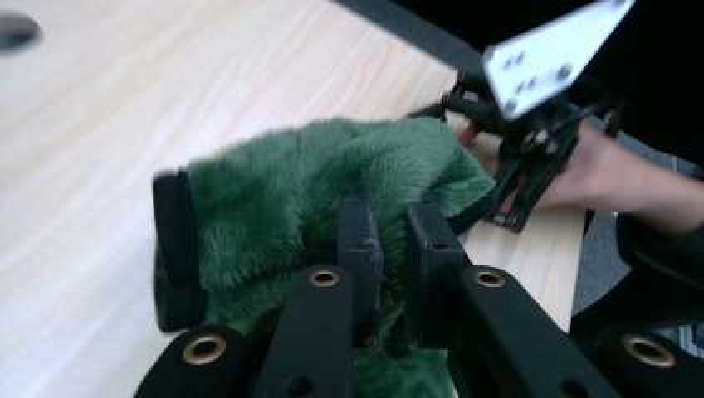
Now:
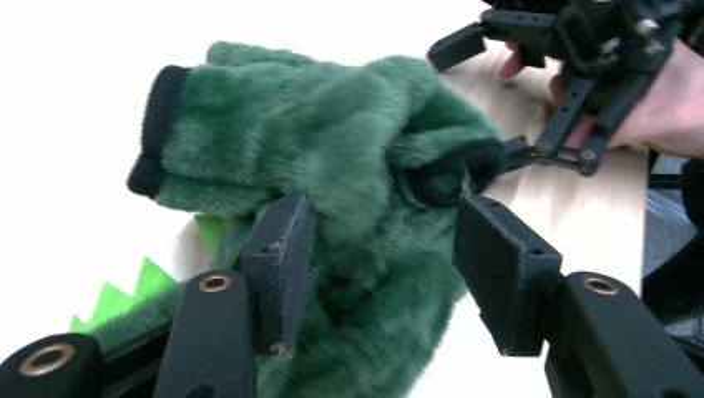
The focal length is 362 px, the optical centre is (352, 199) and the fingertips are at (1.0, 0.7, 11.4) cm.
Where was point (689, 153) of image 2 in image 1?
[614, 209]
